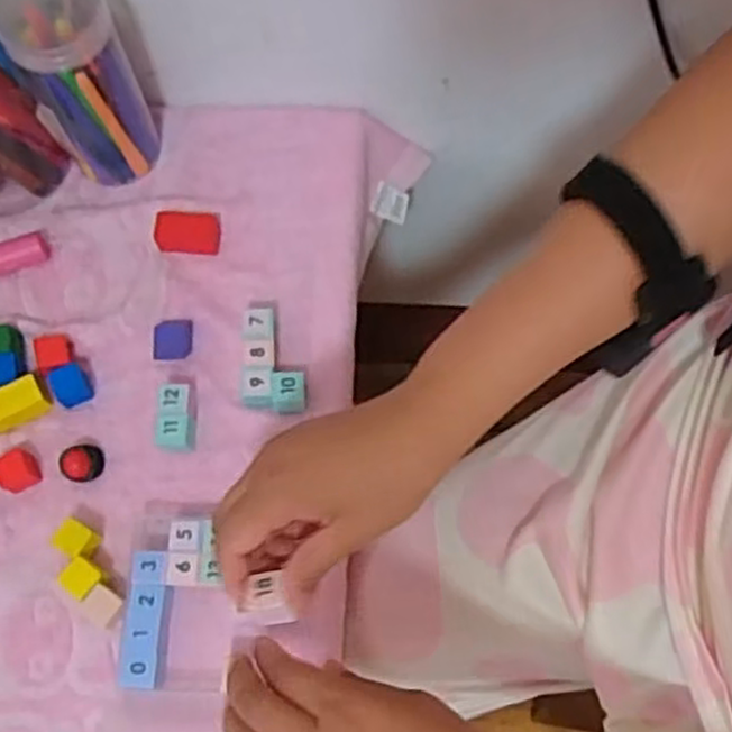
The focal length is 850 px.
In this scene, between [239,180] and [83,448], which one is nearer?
[83,448]

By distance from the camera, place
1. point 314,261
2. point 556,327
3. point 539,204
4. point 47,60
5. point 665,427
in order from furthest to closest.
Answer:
point 539,204
point 314,261
point 47,60
point 665,427
point 556,327

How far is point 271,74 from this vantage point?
63.1cm

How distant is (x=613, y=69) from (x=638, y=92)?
0.03 metres

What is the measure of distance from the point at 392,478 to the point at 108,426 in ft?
0.84

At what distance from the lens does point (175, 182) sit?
0.66 m

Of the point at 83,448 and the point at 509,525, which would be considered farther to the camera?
the point at 83,448

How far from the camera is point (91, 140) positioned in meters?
0.61

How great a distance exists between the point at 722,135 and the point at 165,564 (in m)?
0.38

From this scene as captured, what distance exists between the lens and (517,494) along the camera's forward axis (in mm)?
506

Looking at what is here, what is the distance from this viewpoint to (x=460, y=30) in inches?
23.30

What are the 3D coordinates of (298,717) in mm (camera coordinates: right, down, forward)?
(-32, 165, 381)

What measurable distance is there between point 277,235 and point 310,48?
0.407 ft

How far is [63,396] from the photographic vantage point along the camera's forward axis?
579 millimetres

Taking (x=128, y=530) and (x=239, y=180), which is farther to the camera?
(x=239, y=180)

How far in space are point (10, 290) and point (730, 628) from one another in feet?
1.70

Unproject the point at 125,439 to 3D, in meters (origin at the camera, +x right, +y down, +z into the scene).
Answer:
(-0.162, 0.051, 0.574)

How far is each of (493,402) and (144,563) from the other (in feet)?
0.83

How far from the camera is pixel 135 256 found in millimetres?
630

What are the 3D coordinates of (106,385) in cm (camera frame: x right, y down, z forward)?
(-17.7, 1.5, 58.8)

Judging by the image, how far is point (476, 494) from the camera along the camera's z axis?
522 mm

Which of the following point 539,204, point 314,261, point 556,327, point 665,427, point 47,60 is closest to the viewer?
point 556,327

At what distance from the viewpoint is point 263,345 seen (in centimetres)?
57.2
